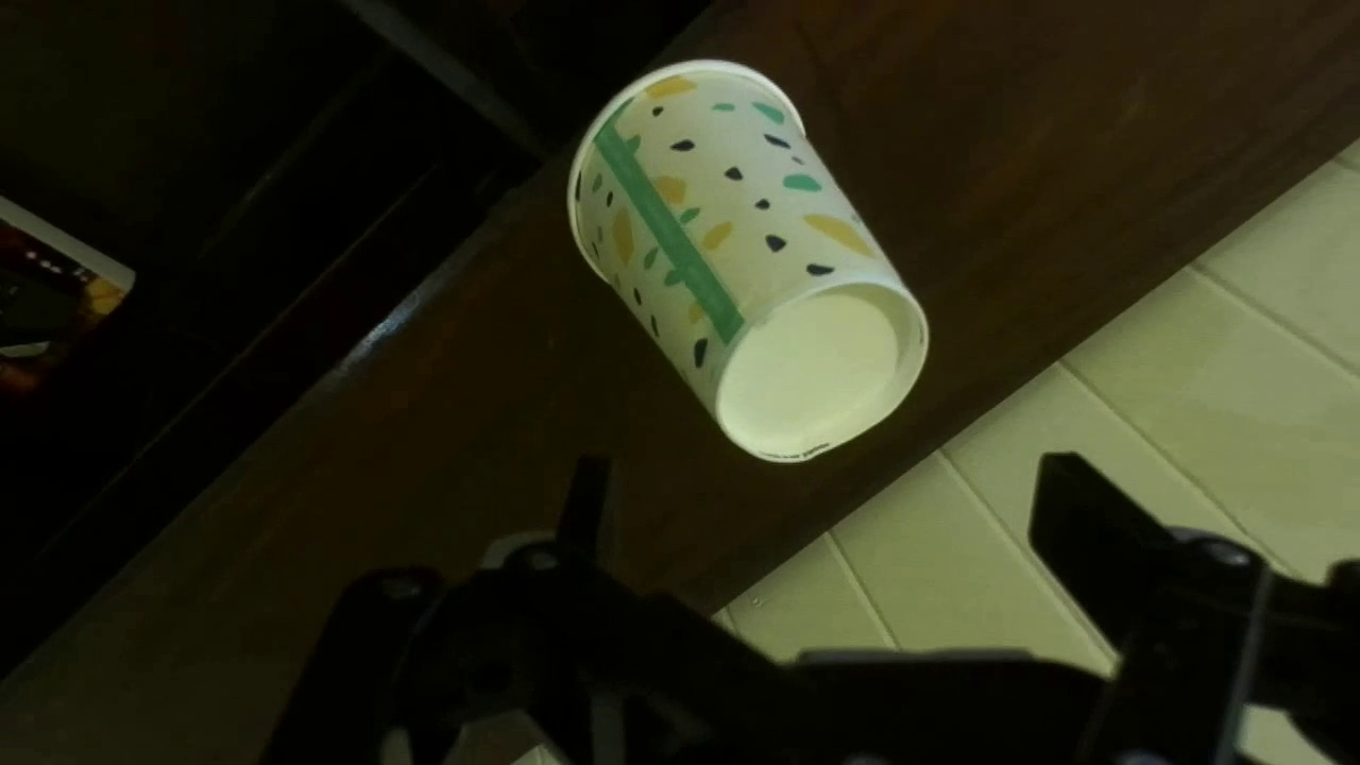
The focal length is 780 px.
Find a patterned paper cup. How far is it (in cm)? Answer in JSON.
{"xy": [725, 237], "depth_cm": 19.9}
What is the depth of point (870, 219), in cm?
31.6
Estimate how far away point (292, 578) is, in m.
0.337
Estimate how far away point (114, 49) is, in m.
0.412
